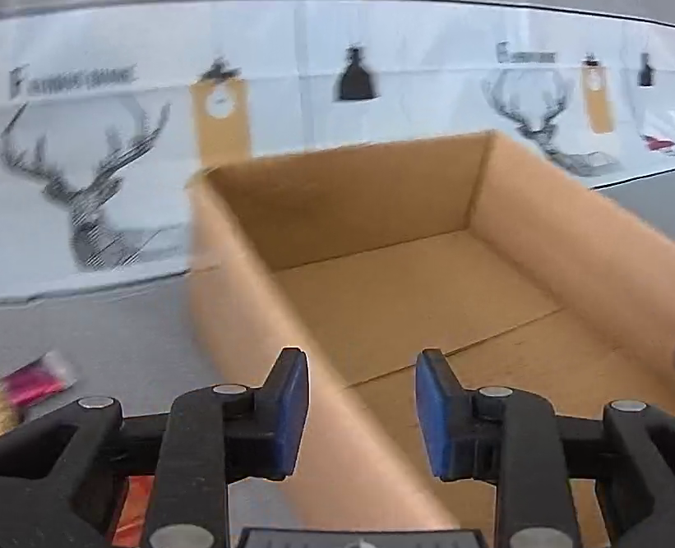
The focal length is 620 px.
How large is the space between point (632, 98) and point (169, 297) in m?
0.86

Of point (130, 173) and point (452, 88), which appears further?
point (452, 88)

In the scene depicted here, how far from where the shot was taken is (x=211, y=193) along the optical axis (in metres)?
0.38

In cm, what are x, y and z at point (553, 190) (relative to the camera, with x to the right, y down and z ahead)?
(17.8, -6.7, 48.0)

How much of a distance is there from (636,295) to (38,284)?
0.48 metres

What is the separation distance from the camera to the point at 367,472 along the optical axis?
249 millimetres

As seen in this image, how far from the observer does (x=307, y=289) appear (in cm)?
48.1

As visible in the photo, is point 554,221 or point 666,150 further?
point 666,150

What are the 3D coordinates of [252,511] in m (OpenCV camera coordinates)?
(-0.052, 0.143, 0.348)

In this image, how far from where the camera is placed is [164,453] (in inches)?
3.22

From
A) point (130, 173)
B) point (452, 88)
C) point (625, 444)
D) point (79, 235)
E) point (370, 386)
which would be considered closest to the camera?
point (625, 444)

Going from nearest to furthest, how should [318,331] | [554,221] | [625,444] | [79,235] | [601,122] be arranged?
[625,444] → [318,331] → [554,221] → [79,235] → [601,122]

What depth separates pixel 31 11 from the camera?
1.638 ft

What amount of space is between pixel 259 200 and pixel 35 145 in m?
0.26

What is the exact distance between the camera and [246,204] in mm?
440

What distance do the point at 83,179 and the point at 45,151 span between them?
4.8cm

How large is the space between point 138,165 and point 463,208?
0.32 meters

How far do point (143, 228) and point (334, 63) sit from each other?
288mm

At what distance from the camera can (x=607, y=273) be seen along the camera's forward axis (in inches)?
17.73

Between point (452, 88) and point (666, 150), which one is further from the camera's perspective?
point (666, 150)

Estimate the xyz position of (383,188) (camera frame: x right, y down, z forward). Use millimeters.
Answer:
(38, -70, 497)

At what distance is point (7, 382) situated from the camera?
0.38 meters

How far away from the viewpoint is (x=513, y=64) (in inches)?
31.54
